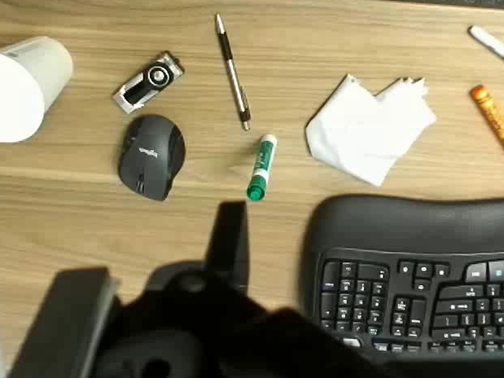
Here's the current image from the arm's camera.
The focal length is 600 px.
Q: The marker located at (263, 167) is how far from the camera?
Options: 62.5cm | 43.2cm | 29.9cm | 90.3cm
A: 62.5cm
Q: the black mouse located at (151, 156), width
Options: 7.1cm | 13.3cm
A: 7.1cm
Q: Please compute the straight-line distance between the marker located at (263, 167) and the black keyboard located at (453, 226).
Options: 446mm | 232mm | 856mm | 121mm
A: 232mm
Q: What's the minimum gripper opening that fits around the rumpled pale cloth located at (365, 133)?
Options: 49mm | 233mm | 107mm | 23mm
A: 107mm
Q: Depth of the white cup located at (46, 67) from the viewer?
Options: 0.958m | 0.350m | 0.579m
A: 0.579m
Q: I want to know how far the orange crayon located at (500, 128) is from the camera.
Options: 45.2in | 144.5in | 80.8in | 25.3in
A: 25.3in
